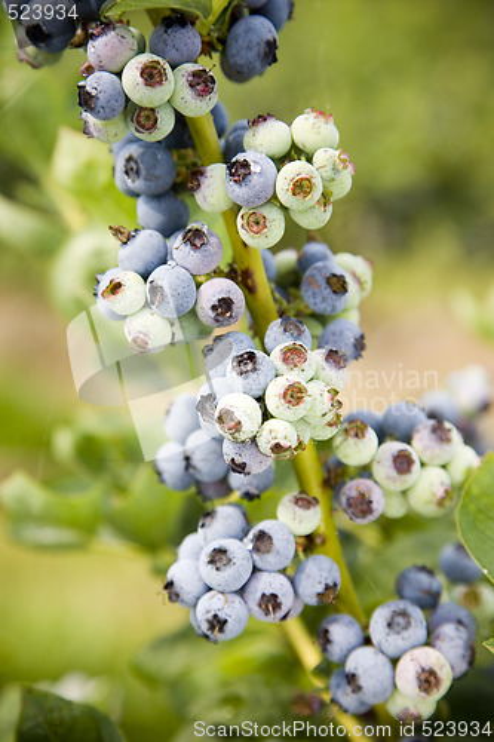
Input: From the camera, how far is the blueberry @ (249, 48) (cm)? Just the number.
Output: 25.6
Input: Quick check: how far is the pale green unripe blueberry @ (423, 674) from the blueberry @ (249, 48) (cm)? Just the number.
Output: 14.5
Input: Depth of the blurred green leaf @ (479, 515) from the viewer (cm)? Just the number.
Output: 27.0
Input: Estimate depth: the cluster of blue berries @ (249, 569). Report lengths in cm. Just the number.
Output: 25.4
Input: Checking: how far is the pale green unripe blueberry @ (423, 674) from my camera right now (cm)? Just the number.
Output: 26.1
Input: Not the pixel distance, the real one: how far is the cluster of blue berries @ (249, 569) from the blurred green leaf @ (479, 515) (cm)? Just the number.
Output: 5.7
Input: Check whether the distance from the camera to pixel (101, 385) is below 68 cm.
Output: Yep
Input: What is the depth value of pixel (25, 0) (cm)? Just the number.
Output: 25.6
